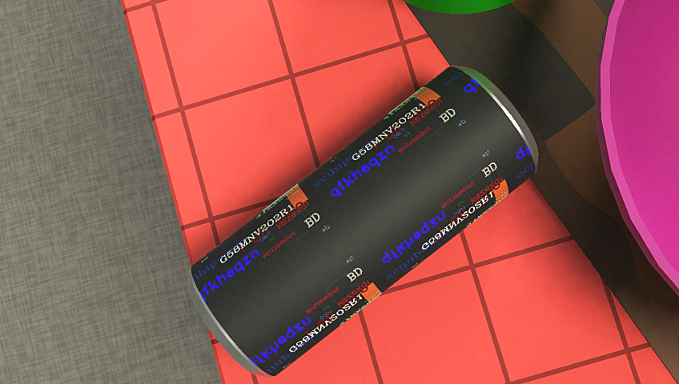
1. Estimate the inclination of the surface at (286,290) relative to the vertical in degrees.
81 deg
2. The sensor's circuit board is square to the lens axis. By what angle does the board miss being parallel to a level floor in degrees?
6 deg
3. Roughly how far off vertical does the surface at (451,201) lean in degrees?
54 deg
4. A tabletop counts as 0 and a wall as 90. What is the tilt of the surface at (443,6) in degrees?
89 deg
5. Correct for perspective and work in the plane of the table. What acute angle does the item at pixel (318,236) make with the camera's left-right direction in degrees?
38 deg
